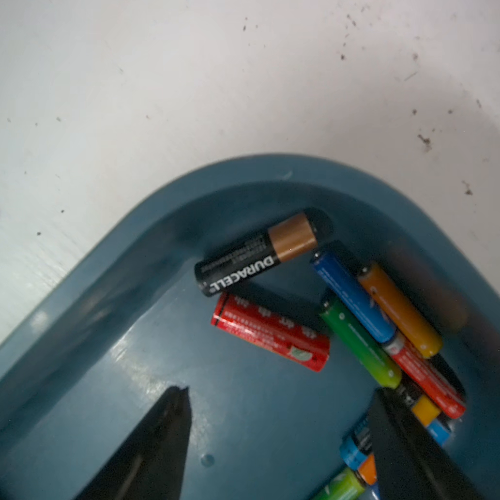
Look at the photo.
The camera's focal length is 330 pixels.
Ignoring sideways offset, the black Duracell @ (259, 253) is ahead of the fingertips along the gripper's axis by 1.8 inches.
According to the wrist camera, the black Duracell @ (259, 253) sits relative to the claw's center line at 0.8 inches up.
